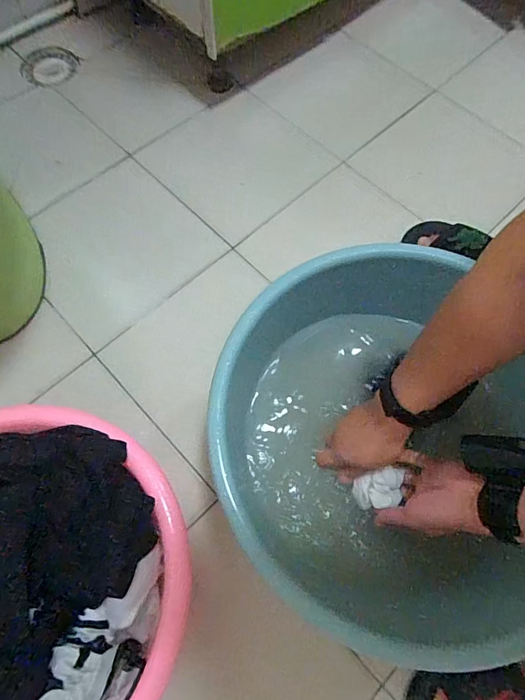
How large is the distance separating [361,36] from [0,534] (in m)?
1.247

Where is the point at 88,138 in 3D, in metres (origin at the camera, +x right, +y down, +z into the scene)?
(-0.363, -0.440, 0.866)

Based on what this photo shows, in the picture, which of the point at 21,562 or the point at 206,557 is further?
the point at 206,557

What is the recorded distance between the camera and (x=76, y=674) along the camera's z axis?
386mm

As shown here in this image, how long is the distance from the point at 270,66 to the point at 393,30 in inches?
14.95

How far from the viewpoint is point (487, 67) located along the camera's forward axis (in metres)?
0.919

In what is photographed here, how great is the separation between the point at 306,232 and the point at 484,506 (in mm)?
544

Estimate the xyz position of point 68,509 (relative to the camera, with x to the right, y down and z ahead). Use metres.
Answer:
(-0.200, 0.164, 0.428)

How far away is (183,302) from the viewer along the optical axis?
2.323 ft

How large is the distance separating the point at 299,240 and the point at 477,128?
0.474 meters

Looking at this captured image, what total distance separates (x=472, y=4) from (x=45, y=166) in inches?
43.15

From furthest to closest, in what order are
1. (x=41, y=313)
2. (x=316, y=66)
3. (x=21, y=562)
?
1. (x=316, y=66)
2. (x=41, y=313)
3. (x=21, y=562)

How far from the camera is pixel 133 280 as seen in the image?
940 mm

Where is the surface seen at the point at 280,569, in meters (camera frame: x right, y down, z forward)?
(0.018, 0.219, 0.414)

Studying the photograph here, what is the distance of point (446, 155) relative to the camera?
86.4 centimetres

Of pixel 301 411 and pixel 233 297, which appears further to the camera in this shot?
pixel 233 297

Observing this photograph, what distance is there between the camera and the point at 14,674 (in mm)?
373

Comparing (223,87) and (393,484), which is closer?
(393,484)

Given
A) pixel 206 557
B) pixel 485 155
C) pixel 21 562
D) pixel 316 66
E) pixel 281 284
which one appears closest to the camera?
pixel 21 562

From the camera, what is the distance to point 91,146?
855mm

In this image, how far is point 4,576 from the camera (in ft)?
1.278

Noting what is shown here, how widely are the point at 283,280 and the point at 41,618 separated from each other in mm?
434

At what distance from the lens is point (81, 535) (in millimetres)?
422
